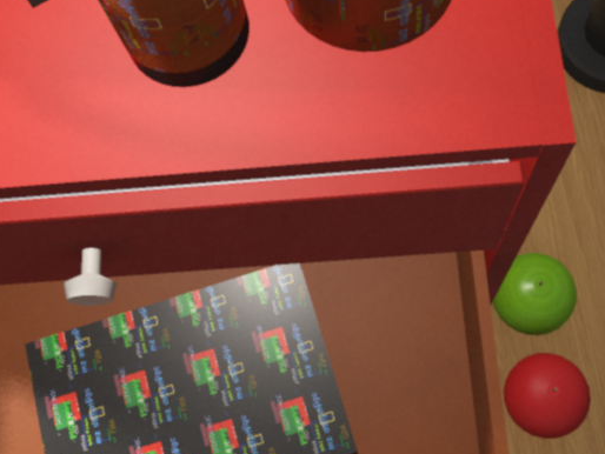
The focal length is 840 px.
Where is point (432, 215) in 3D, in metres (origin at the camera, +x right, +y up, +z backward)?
(0.068, 0.006, -0.437)

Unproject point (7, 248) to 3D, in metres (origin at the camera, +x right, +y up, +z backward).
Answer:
(-0.159, -0.012, -0.456)

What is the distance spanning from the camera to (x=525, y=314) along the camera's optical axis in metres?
0.826

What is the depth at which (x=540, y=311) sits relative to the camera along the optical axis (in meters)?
0.820

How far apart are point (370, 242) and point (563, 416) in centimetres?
41.0

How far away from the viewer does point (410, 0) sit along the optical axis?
1.204ft

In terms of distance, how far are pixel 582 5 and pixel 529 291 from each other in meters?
0.363

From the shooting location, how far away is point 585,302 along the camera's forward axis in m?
0.890

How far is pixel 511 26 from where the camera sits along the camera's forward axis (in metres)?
0.406

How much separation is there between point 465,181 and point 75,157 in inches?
7.39

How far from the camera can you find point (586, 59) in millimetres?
939

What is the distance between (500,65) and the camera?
0.400 metres

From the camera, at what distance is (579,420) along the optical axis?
0.799m
